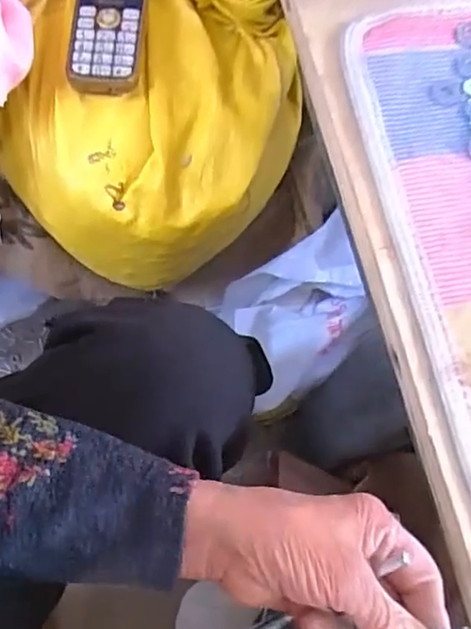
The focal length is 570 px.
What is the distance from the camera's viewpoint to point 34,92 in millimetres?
498

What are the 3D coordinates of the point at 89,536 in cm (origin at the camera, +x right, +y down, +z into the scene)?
(-7.7, 11.8, 27.9)

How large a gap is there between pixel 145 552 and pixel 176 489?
4.0 centimetres

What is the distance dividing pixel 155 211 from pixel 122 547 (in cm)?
29.3

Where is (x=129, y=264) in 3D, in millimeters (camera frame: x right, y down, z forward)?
(-103, -43, 540)

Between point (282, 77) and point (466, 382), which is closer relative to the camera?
point (466, 382)

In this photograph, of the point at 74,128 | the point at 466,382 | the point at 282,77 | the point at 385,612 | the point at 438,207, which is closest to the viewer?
the point at 385,612

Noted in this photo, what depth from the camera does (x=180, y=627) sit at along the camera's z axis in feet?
1.707

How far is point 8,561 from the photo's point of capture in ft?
0.949

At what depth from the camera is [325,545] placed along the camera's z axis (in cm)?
26.6

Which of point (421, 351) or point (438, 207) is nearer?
point (421, 351)

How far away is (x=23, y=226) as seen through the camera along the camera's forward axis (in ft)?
1.829

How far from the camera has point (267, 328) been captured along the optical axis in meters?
0.666

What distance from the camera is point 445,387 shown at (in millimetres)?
346

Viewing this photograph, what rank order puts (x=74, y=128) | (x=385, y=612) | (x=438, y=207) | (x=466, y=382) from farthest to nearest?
(x=74, y=128) → (x=438, y=207) → (x=466, y=382) → (x=385, y=612)

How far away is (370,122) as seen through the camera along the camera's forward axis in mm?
414

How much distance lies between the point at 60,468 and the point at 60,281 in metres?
0.351

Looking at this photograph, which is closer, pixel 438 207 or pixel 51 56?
pixel 438 207

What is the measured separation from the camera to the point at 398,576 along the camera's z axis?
292 millimetres

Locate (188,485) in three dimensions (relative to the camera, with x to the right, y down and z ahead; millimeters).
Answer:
(-25, 88, 280)

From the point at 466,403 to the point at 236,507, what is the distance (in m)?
0.147

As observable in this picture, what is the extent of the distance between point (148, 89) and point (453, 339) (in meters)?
0.316

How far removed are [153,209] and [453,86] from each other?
224 millimetres
